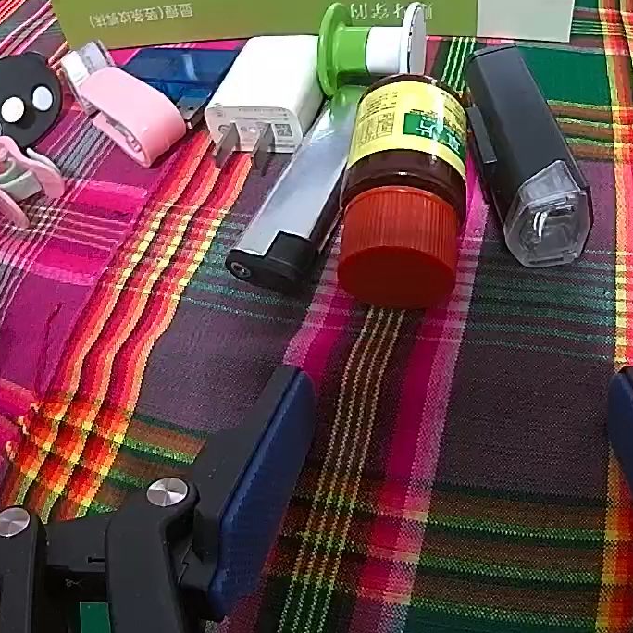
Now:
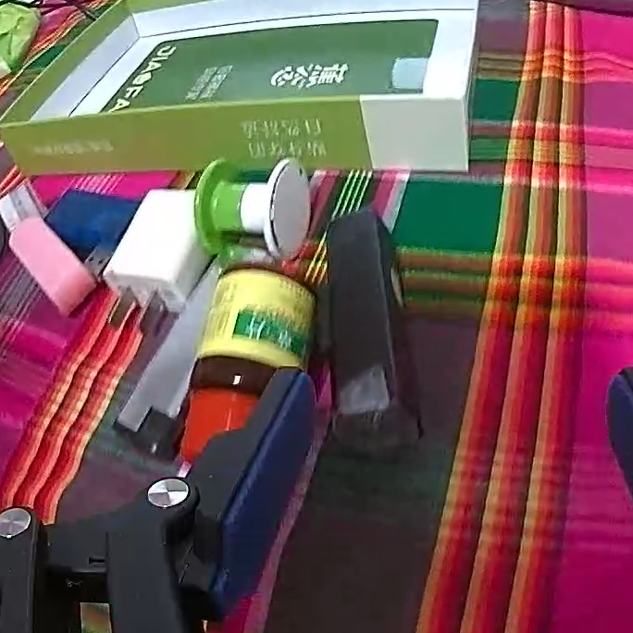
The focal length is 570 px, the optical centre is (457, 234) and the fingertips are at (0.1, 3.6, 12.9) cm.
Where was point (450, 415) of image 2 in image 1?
[603, 234]
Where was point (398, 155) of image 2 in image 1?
[502, 23]
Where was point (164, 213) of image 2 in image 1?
[273, 52]
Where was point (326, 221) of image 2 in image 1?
[441, 71]
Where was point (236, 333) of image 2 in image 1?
[406, 132]
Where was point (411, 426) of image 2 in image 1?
[572, 241]
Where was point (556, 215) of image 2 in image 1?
out of view
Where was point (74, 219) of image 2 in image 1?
[152, 73]
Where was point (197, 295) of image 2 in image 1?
[313, 134]
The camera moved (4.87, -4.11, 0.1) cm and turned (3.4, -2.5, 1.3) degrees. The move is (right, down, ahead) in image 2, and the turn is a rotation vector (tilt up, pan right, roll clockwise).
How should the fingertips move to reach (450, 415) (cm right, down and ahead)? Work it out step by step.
In image 1: (603, 234)
Lens distortion: small
With the camera's turn undone = (603, 234) rotated by (-3.4, 2.5, -1.3) degrees = (630, 264)
Disparity in x = 630 - 450 = 180 px
Pixels from centre = 630 - 457 = 173 px
Depth = (focal length * move right - pixels from centre * move ahead) / disparity = (570 * 4.87 - 173 * 0.1) / 180 = (2775.9 - 17.3) / 180 = 2758.6 / 180 = 15.3 cm
Right of the camera = (x - centre x) * depth / focal length = (450 - 457) * 15.3 / 570 = -0.2 cm
Down from the camera = (y - centre y) * depth / focal length = (415 - 234) * 15.3 / 570 = 4.9 cm
From the fingertips = (right, down, depth) - fingertips = (-0.2, 4.9, 15.3) - (0.1, 3.6, 12.9) = (-0.3, 1.3, 2.4) cm
Between the fingers? no
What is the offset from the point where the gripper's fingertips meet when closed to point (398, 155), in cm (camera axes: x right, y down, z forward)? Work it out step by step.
In image 1: (502, 23)
Lens distortion: small
With the camera's turn undone = (502, 23) rotated by (-3.4, 2.5, -1.3) degrees = (522, 59)
Disparity in x = 522 - 398 = 124 px
Pixels from centre = 522 - 457 = 65 px
Depth = (focal length * move right - pixels from centre * move ahead) / disparity = (570 * 4.87 - 65 * 0.1) / 124 = (2775.9 - 6.5) / 124 = 2769.4 / 124 = 22.3 cm
Right of the camera = (x - centre x) * depth / focal length = (398 - 457) * 22.3 / 570 = -2.3 cm
Down from the camera = (y - centre y) * depth / focal length = (155 - 234) * 22.3 / 570 = -3.1 cm
From the fingertips = (right, down, depth) - fingertips = (-2.3, -3.1, 22.3) - (0.1, 3.6, 12.9) = (-2.4, -6.7, 9.4) cm
Between the fingers? no
